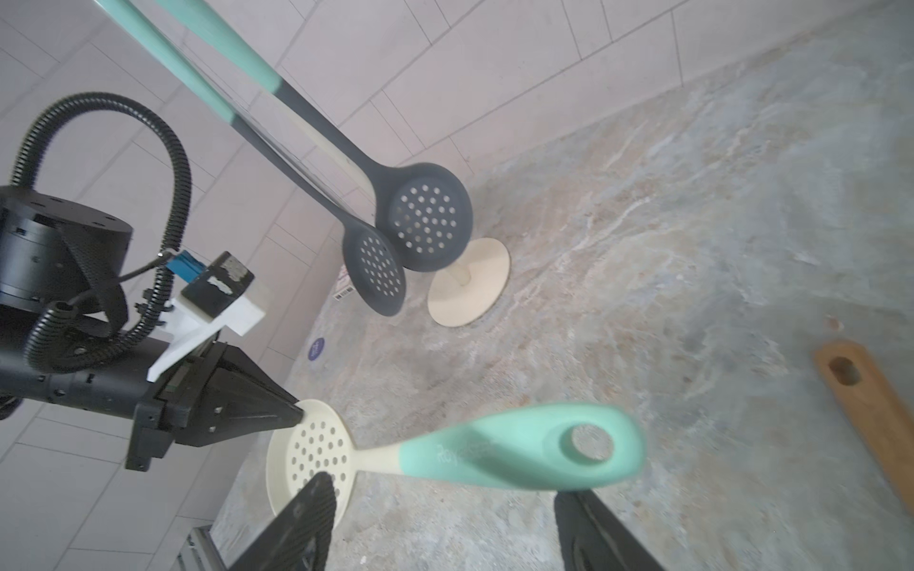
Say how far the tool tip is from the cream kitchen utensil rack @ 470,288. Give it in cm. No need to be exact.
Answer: 37 centimeters.
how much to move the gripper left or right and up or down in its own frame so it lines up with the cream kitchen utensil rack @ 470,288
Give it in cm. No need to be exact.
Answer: 4 centimeters to the right, then 10 centimeters down.
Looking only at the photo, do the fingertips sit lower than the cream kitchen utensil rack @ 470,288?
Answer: Yes.
